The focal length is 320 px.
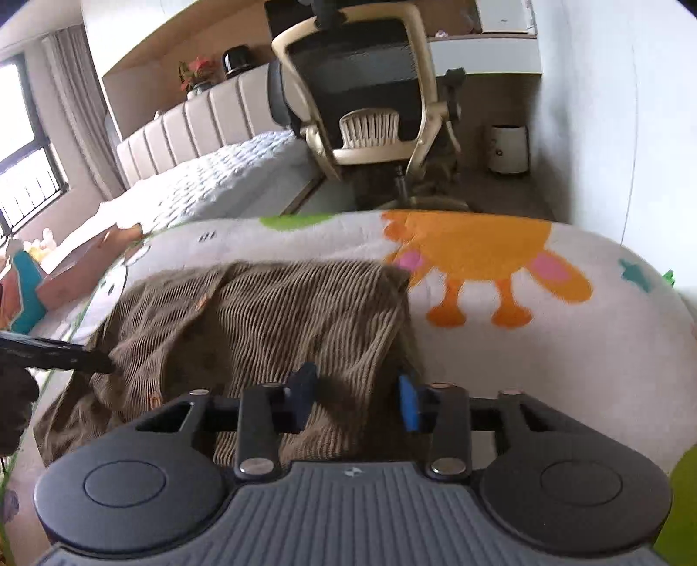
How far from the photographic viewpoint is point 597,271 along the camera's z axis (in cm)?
20.6

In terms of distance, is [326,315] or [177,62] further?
[177,62]

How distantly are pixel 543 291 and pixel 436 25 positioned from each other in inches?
67.01

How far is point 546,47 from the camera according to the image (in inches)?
28.88

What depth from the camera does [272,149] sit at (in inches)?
36.97

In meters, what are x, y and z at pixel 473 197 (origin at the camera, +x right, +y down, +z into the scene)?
(0.550, -0.461, 1.394)

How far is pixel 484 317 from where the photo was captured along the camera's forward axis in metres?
0.204

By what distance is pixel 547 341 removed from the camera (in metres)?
0.175

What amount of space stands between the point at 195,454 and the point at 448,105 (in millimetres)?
1009

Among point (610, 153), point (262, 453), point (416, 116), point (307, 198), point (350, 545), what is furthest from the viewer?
point (307, 198)

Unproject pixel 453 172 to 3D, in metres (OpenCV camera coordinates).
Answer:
(0.348, -0.436, 1.050)

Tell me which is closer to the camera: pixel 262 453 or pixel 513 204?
pixel 262 453

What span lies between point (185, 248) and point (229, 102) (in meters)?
1.197

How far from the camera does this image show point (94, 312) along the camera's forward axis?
0.374 metres

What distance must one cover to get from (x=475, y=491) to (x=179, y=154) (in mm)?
1833

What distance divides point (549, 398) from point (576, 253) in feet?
0.483

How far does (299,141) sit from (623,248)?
39.88 inches

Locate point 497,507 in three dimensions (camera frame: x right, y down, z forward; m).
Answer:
(0.024, 0.036, 0.043)

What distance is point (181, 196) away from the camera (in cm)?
79.8

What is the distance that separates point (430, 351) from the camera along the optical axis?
0.638 feet

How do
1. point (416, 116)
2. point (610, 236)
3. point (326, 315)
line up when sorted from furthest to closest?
point (416, 116), point (610, 236), point (326, 315)

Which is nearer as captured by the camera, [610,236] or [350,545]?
[350,545]

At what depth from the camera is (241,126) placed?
1277 mm
